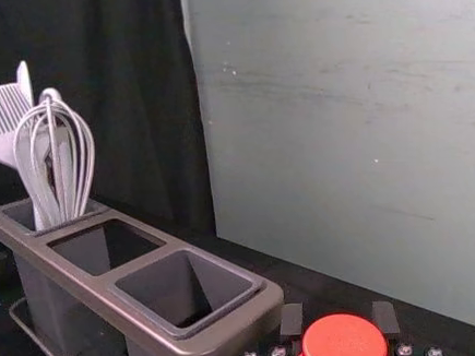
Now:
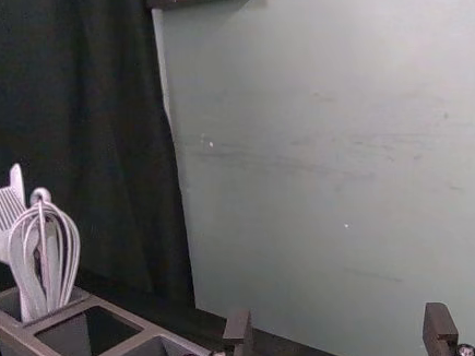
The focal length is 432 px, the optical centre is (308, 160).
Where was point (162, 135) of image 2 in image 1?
[182, 63]
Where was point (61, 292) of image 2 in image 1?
[76, 202]
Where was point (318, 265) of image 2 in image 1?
[343, 202]
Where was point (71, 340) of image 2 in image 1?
[88, 251]
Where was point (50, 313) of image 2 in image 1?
[65, 224]
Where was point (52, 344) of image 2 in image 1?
[67, 255]
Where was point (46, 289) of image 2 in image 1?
[59, 199]
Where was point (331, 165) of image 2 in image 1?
[362, 95]
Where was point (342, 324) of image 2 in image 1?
[365, 262]
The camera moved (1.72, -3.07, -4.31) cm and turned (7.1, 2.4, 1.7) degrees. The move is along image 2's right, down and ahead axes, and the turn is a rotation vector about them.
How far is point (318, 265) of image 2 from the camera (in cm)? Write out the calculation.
Match in image 1: (343, 202)
Lens distortion: small
Without the rotation = (343, 202) rotated by (-7.1, -2.4, -1.7) degrees = (327, 256)
Disparity in x = 327 - 318 = 9 px, too small to triangulate
Estimated depth ~ 86.6 cm
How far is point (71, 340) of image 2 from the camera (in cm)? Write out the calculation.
Match in image 1: (88, 251)
Lens distortion: small
Without the rotation = (88, 251) rotated by (-7.1, -2.4, -1.7) degrees = (60, 319)
Disparity in y = 319 - 340 = -21 px
Pixels from centre = 319 - 160 = 159 px
Depth = (focal length * move down - pixels from centre * move ahead) / disparity = (432 * (-3.07) - 159 * (-4.31)) / (-21) = (-1326.24 - (-685.29)) / (-21) = -640.95 / (-21) = 30.5 cm
